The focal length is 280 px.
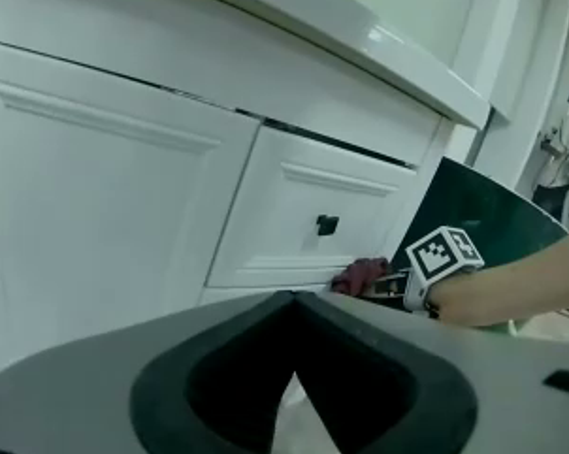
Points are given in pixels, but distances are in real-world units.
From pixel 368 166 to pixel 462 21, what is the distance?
4.314 ft

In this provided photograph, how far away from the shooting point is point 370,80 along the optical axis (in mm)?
298

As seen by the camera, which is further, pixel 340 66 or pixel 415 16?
pixel 415 16

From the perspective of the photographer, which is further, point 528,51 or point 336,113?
point 528,51

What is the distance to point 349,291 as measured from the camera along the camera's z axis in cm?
47.2

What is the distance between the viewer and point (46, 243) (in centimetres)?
24.1

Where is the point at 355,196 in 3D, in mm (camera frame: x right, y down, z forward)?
(100, -41, 396)

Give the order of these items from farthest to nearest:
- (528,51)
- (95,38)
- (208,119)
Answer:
(528,51)
(208,119)
(95,38)

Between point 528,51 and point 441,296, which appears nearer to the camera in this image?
point 441,296

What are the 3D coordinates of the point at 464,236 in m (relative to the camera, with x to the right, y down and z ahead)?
(0.275, 0.025, 0.404)

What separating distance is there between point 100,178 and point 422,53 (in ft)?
1.215

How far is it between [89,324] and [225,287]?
0.572 ft

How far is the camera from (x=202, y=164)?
27.1 cm

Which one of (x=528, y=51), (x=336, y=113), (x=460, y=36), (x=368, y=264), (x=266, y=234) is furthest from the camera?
(x=528, y=51)

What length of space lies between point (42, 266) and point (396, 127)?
0.458 meters

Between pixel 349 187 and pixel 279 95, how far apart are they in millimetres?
168

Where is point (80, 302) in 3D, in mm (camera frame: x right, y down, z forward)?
(-229, 96, 291)

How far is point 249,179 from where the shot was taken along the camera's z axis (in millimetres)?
304

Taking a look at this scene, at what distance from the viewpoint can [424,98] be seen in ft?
1.095

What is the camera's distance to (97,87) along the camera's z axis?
0.625 feet

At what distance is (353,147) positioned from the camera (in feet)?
1.155

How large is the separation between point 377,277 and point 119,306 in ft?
1.234

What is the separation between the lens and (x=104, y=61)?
7.15 inches
